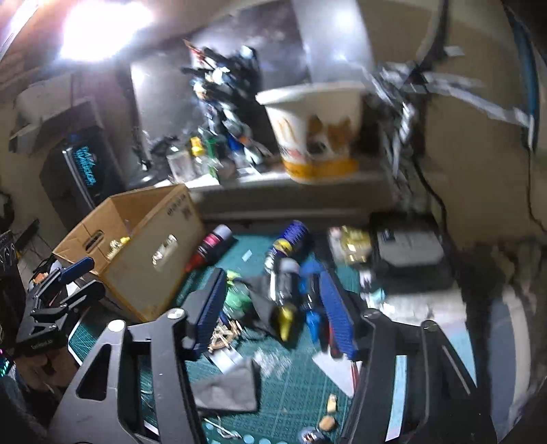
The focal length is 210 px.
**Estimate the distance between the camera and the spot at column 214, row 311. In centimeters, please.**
8.7 cm.

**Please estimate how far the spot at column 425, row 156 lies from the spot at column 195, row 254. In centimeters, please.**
52.1 cm.

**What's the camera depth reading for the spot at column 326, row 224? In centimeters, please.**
44.4 cm.

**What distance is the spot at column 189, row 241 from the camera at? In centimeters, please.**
42.7 cm.

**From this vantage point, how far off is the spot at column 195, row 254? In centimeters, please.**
41.0 cm.

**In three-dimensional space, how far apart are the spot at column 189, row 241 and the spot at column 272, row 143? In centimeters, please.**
26.8 cm.

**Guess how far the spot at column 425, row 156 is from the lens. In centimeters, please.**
33.8 cm.

